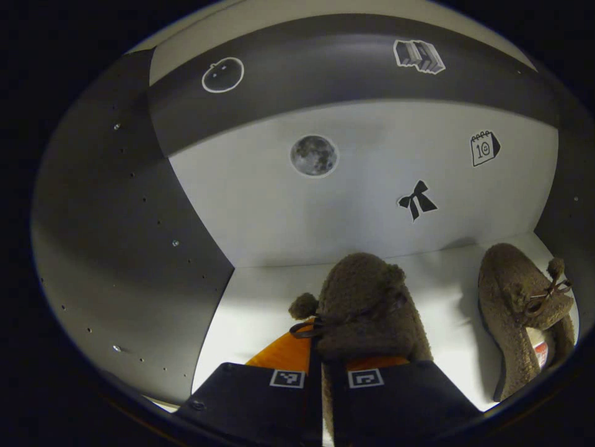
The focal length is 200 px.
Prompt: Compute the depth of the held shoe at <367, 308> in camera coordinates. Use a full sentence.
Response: The held shoe at <367, 308> lies at roughly 10.6 cm from the camera.

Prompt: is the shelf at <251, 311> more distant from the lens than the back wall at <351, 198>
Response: yes

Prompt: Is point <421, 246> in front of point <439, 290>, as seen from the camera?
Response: no

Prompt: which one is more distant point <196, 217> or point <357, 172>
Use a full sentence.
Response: Seen from the camera, of point <196, 217> and point <357, 172> the further one is point <196, 217>.

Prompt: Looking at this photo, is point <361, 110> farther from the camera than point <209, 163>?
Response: no

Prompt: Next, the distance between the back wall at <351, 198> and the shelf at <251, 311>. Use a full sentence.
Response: The straight-line distance between the back wall at <351, 198> and the shelf at <251, 311> is 18.9 cm.

